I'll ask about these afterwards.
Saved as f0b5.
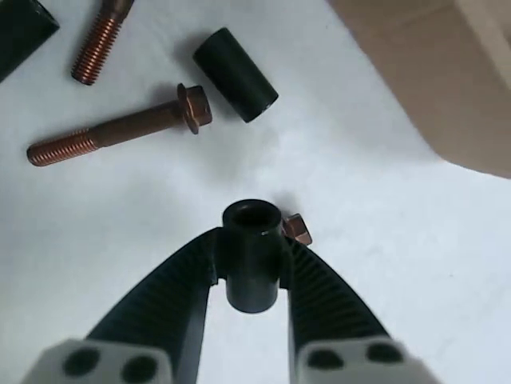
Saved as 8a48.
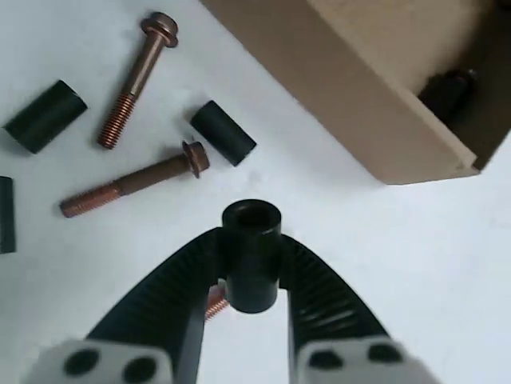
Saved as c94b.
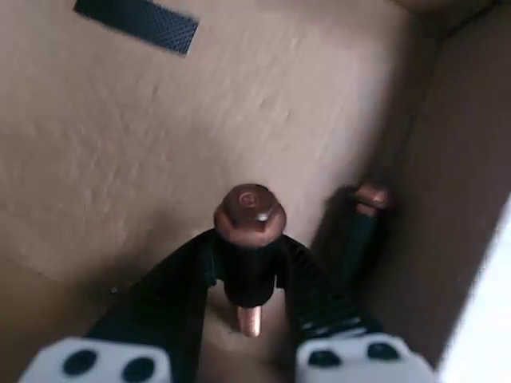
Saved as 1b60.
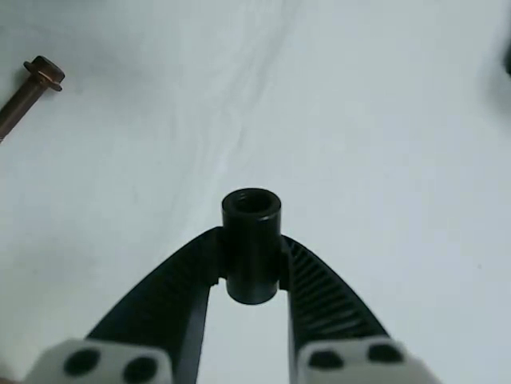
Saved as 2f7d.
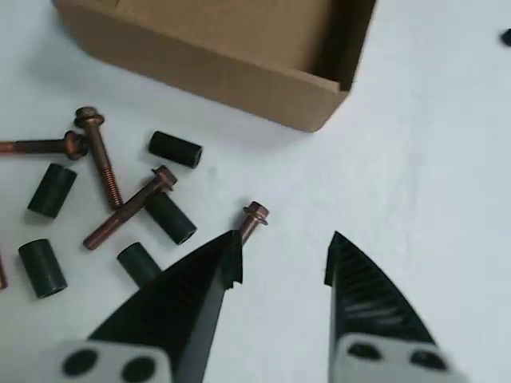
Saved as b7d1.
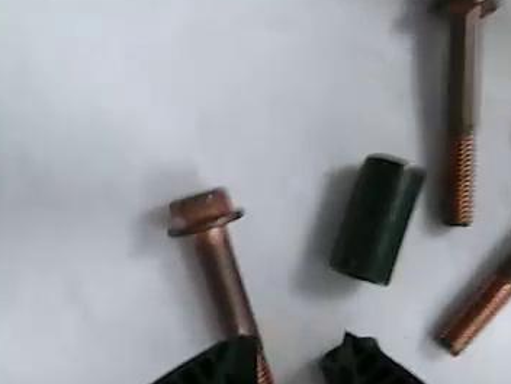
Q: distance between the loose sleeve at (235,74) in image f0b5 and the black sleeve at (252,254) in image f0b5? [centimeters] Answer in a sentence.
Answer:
It comes to 6.7 centimetres.
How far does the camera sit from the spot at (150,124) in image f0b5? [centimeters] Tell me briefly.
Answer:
Roughly 13.8 centimetres.
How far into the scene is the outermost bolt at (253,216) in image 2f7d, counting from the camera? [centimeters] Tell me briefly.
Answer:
About 24.3 centimetres.
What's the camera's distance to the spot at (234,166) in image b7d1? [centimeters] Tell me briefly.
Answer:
Close to 18.5 centimetres.
